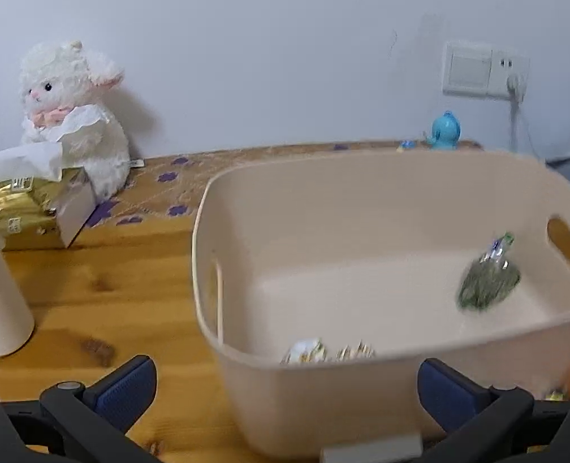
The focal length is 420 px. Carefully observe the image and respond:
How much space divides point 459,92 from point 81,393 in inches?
27.83

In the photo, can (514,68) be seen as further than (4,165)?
Yes

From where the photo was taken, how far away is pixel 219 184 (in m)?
0.311

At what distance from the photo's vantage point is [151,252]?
436 millimetres

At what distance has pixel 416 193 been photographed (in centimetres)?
36.0

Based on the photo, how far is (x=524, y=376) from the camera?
0.201 m

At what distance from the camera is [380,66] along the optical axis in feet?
2.008

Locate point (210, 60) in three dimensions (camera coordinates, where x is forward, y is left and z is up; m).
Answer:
(0.580, 0.109, 0.254)

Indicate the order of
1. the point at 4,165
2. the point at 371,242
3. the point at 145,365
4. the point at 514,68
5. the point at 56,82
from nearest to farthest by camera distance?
the point at 145,365 → the point at 371,242 → the point at 4,165 → the point at 56,82 → the point at 514,68

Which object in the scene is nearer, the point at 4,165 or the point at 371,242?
the point at 371,242

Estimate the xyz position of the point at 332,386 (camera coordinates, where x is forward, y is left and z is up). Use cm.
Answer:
(17.5, -2.1, -6.7)

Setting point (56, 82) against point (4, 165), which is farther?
point (56, 82)

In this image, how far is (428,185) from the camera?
356mm

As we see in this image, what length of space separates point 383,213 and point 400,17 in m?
0.383

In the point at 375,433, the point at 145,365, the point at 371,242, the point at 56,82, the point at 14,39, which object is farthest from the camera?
the point at 14,39

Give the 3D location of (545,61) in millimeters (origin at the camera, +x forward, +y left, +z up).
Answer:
(616, -470, 319)

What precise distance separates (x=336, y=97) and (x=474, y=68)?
244mm

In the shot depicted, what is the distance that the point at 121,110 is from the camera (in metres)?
0.602

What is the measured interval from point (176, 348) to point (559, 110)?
78.8 centimetres

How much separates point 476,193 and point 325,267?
0.522 ft

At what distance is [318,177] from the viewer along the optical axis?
0.341m

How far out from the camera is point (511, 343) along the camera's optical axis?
0.173 meters

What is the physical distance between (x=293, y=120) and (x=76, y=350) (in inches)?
18.49
